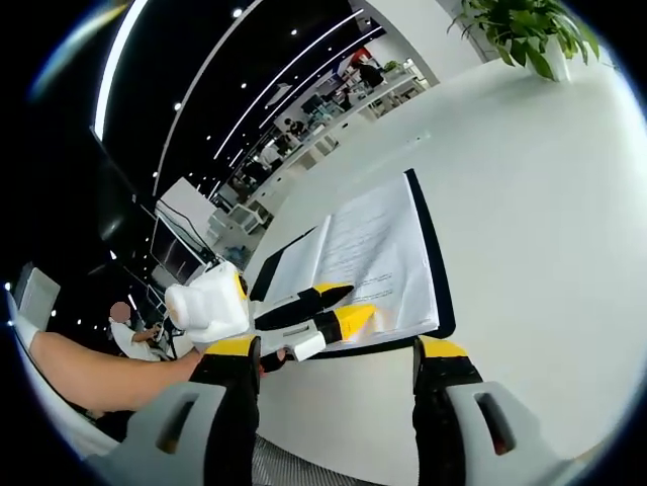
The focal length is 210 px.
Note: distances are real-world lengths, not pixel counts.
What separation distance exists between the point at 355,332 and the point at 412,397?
88 mm

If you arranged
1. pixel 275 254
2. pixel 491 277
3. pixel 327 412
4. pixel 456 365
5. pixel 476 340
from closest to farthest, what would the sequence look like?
pixel 456 365
pixel 476 340
pixel 491 277
pixel 327 412
pixel 275 254

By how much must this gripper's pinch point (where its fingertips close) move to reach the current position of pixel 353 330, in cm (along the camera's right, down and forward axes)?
(1.7, 2.0, 7.5)

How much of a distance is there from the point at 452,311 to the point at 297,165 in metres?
3.007

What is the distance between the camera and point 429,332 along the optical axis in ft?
0.541

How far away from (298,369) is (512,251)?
0.930 ft

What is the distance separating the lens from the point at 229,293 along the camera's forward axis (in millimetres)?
157

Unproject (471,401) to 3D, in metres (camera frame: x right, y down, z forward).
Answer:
(0.064, 0.071, 0.063)

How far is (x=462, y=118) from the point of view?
0.358m

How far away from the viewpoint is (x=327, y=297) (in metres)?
0.251

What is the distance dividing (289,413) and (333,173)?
733 mm

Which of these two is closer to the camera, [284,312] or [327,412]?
[327,412]

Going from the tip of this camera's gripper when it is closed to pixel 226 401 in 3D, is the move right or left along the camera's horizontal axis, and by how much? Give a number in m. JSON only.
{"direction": "left", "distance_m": 0.053}

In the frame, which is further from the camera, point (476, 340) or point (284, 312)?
point (284, 312)

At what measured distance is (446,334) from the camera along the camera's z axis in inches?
6.02

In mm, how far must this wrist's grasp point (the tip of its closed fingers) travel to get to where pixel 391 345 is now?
88

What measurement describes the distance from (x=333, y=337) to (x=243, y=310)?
8.5cm

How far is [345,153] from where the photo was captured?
849mm

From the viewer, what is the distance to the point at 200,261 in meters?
0.596

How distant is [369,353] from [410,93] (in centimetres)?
444.8

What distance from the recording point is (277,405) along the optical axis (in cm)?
22.3

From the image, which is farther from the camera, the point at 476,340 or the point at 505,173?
the point at 505,173

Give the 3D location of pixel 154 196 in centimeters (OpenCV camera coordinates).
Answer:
(-379.2, -107.9, 327.4)

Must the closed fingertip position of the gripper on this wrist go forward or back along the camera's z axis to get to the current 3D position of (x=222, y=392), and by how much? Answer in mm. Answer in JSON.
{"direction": "back", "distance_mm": 49}

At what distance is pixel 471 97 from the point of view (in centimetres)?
39.0

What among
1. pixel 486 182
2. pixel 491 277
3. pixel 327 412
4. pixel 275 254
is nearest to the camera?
pixel 491 277

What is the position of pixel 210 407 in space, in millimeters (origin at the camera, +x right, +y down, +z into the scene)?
(-54, 71, 63)
